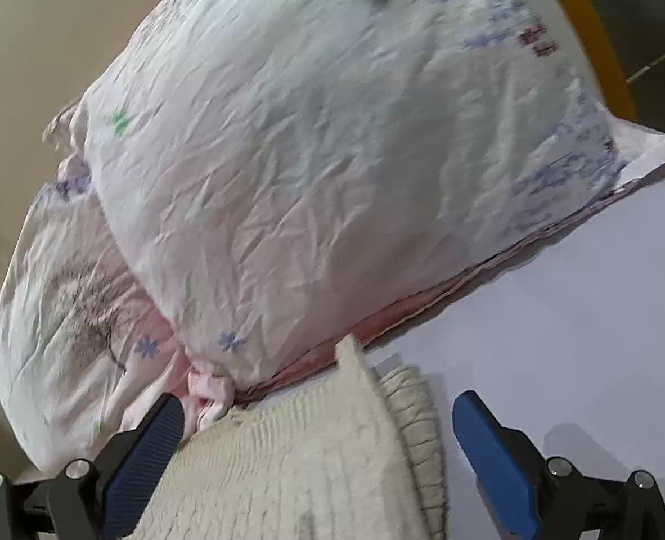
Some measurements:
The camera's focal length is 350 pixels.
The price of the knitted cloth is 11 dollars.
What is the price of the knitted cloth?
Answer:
11 dollars
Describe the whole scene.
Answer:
Two wrinkled white pillows with floral prints and touches of pink lean together on a pale lilac surface. A cream knitted cloth lies in front of them, between the two blue-padded fingers of a gripper. A plain beige wall is visible at the upper left.
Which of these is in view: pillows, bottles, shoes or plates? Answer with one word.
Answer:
Pillows
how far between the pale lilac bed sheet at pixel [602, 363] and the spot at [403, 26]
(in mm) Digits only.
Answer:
209
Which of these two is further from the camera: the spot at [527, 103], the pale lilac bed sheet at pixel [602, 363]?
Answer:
spot at [527, 103]
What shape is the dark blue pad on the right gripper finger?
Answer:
It is a flat, elongated pad with a slanted, roughly rectangular shape.
